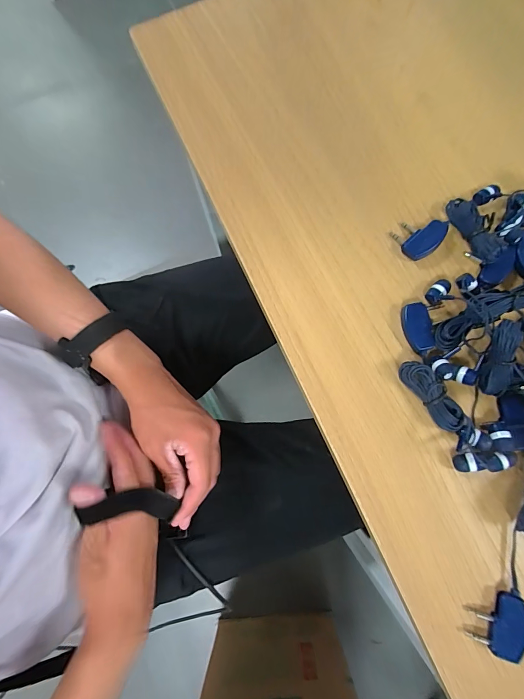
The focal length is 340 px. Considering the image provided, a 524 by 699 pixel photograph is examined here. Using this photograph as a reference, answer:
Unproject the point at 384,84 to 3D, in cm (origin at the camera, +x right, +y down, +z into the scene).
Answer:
(10.8, -23.4, 30.2)

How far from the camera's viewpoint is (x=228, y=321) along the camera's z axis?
44.6 cm

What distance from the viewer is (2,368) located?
12.69 inches

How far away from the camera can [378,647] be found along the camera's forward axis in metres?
0.890

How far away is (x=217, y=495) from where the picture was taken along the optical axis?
0.381 metres

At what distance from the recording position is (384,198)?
0.275 meters

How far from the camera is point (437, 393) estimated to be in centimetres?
22.6

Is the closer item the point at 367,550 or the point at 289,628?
the point at 367,550

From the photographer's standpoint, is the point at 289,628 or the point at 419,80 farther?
the point at 289,628

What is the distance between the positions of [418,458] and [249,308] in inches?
11.10

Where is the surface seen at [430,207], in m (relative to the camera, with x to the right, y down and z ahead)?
(0.134, -0.113, 0.272)

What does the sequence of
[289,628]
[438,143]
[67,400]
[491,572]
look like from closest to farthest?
[491,572] → [438,143] → [67,400] → [289,628]

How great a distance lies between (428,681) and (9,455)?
1135mm

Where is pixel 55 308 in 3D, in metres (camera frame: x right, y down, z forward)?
(-0.190, -0.038, 0.313)

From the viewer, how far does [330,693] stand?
62.3 centimetres

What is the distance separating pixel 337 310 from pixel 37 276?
0.272m

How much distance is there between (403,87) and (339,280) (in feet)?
0.640

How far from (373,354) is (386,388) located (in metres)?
0.026

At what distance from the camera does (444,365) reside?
9.10 inches

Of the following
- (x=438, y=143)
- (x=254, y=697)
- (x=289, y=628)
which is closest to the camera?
(x=438, y=143)

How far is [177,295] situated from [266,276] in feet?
0.629

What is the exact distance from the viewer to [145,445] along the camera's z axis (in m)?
0.321

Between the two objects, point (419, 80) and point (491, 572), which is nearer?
point (491, 572)
